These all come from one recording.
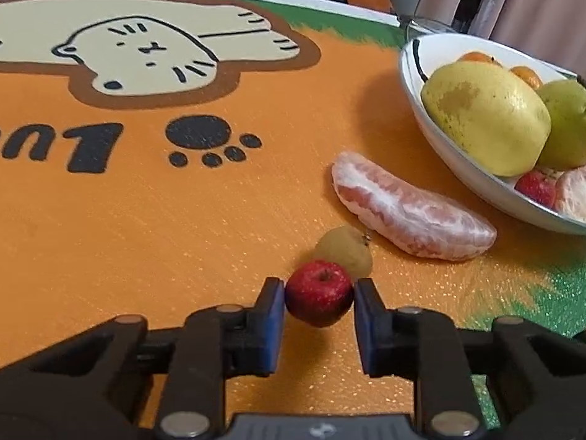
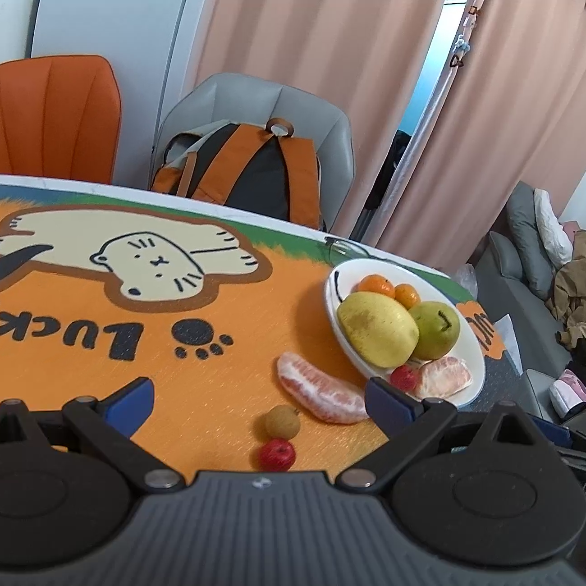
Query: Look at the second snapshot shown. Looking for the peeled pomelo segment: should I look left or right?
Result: right
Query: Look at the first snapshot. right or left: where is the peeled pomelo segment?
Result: right
